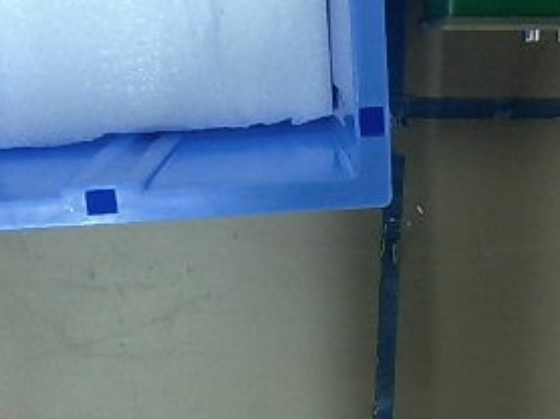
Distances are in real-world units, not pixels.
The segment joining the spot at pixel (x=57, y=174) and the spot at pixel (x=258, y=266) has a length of 13.7 cm.
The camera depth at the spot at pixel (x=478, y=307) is 47.9 cm.
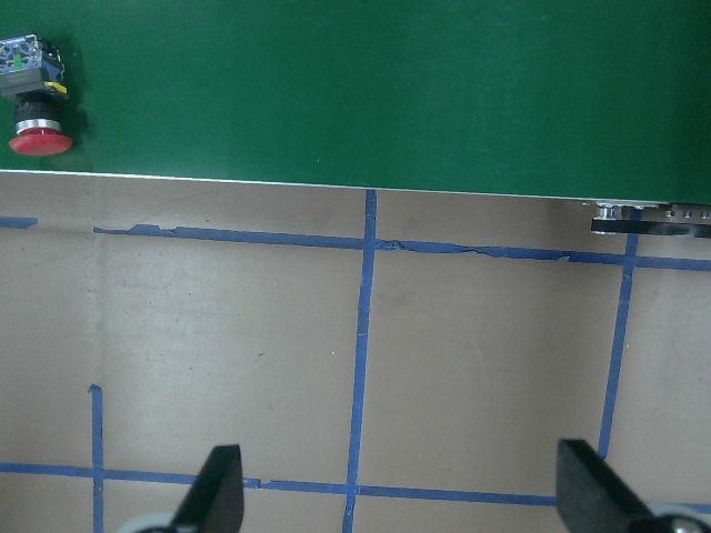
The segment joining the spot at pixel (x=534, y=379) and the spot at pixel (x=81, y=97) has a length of 45.1 cm.
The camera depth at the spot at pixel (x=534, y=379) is 48.5 cm.
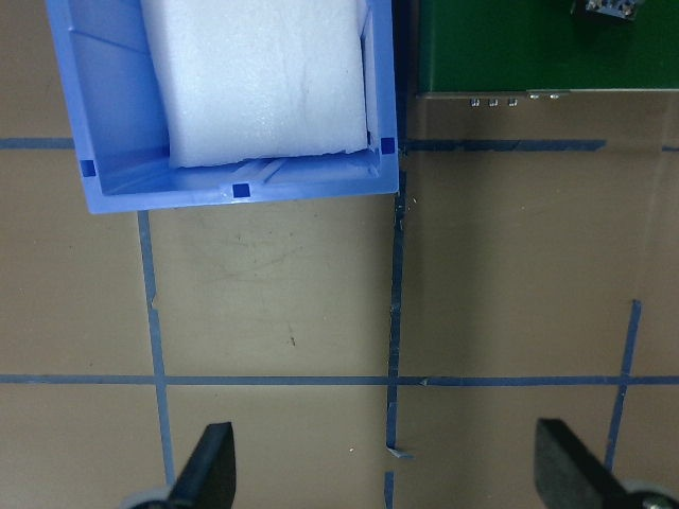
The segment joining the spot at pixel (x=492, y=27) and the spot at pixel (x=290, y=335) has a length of 32.6 cm.
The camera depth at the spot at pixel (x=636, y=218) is 46.4 cm.
